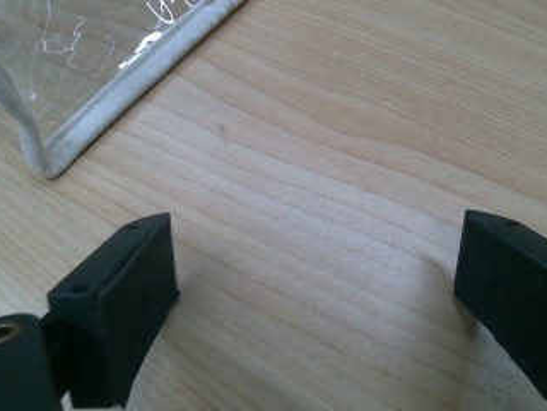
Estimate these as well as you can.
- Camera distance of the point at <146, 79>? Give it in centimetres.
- Approx. 13.9 centimetres
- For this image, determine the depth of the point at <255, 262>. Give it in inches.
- Approx. 4.2 inches
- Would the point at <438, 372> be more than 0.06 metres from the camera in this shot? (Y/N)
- Y
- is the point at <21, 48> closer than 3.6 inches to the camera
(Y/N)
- N
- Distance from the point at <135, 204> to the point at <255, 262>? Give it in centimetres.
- Approx. 4.3 centimetres
